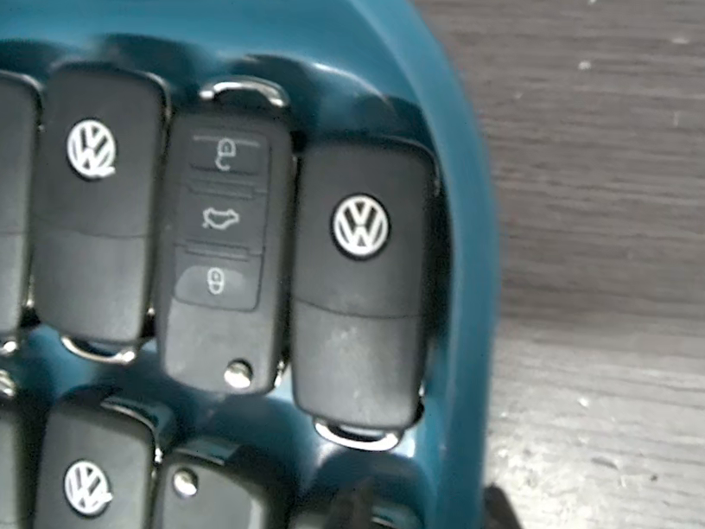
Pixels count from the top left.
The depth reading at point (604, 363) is 5.4 inches.
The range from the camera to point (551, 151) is 5.2 inches.
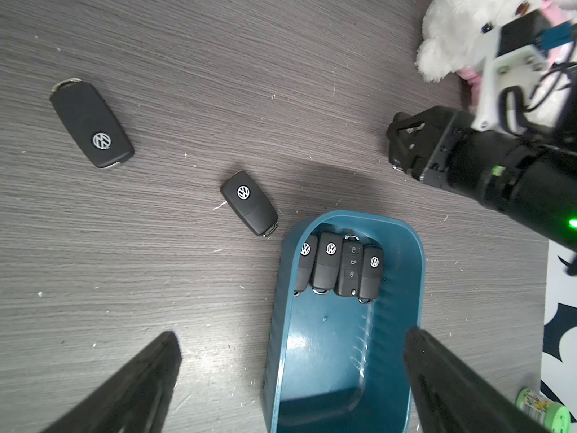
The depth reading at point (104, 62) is 8.2 inches.
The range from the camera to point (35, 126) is 7.6 inches.
